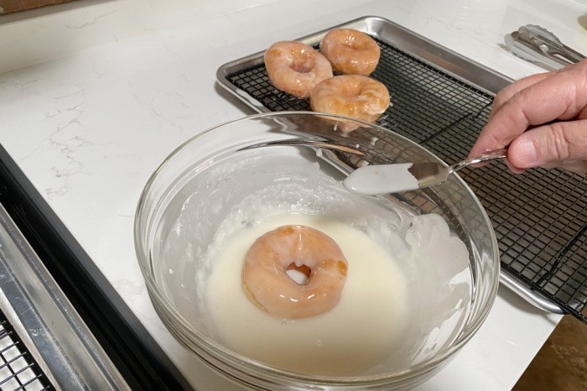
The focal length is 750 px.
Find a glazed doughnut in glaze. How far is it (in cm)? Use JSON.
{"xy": [300, 259], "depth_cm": 65.8}
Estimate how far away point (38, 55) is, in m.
0.921
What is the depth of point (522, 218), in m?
0.758
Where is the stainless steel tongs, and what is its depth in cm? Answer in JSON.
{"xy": [541, 47], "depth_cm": 110.2}
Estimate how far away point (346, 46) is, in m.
0.994
